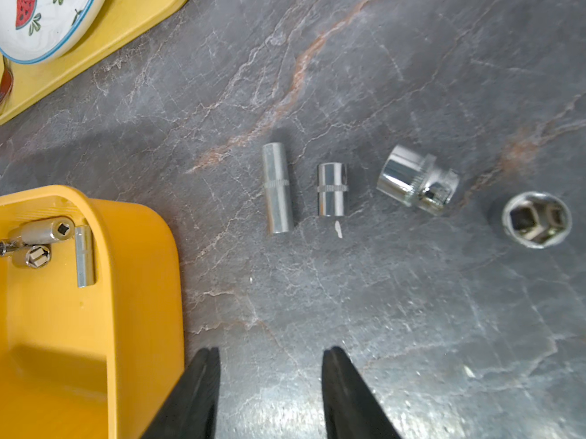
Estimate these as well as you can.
The straight-line distance between the gripper tips and the fork is 39 cm.
Along the gripper's pointing direction, the shorter socket located at x=332, y=187 lies ahead of the fingertips by 7 cm.
The vertical component of the shorter socket located at x=332, y=187's offset from the gripper axis, in the wrist image, is 2 cm up.
